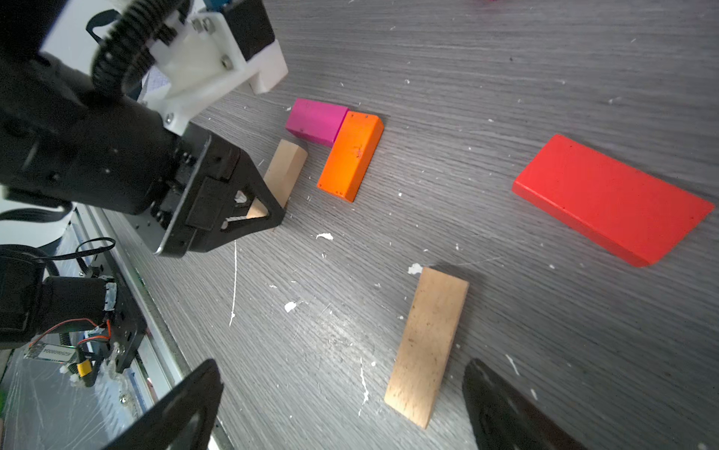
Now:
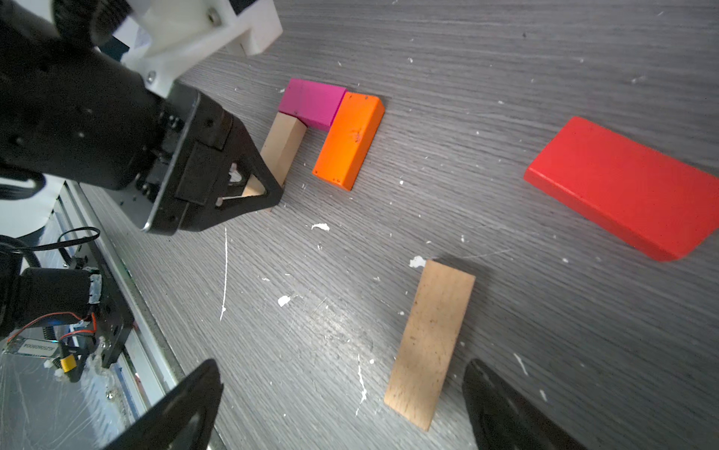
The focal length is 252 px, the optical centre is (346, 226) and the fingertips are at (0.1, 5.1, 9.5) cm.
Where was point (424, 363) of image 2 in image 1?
[422, 364]
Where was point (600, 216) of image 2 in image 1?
[582, 225]
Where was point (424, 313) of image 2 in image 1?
[421, 317]
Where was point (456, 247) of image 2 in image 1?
[451, 255]
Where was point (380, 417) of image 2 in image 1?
[381, 417]
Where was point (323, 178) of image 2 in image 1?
[327, 191]
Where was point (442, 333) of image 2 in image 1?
[438, 336]
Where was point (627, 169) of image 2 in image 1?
[603, 182]
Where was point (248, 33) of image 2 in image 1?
[257, 75]
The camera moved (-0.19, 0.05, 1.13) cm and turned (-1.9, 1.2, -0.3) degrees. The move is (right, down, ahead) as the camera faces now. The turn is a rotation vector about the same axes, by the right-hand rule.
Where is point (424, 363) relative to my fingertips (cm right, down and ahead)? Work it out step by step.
Same point in image 1: (422, 364)
Lens distortion: small
Without the rotation = (422, 364) rotated by (1.9, -1.2, 0.3) degrees = (414, 353)
Disparity in x = 414 - 424 = -10 px
Pixels from centre = 414 - 346 = 68 px
Depth = (focal length × move right - pixels from centre × move ahead) / disparity = (252 × (-0.19) - 68 × 1.13) / (-10) = (-47.88 - 76.84) / (-10) = -124.72 / (-10) = 12.5 cm
Right of the camera ≈ 3.9 cm
Down from the camera ≈ 6.3 cm
Offset = (right, down, depth) - fingertips = (3.9, 6.3, 12.5) - (0.1, 5.1, 9.5) = (3.8, 1.2, 3.0) cm
Between the fingers? no
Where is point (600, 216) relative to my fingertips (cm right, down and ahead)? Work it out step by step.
Same point in image 1: (582, 225)
Lens distortion: small
Without the rotation = (582, 225) rotated by (1.9, -1.2, 0.3) degrees = (572, 218)
Disparity in x = 572 - 600 = -28 px
Pixels from centre = 572 - 346 = 226 px
Depth = (focal length × move right - pixels from centre × move ahead) / disparity = (252 × (-0.19) - 226 × 1.13) / (-28) = (-47.88 - 255.38) / (-28) = -303.26 / (-28) = 10.8 cm
Right of the camera = (x - centre x) × depth / focal length = (600 - 346) × 10.8 / 252 = 10.9 cm
Down from the camera = (y - centre y) × depth / focal length = (216 - 226) × 10.8 / 252 = -0.4 cm
Offset = (right, down, depth) - fingertips = (10.9, -0.4, 10.8) - (0.1, 5.1, 9.5) = (10.8, -5.5, 1.3) cm
Between the fingers? no
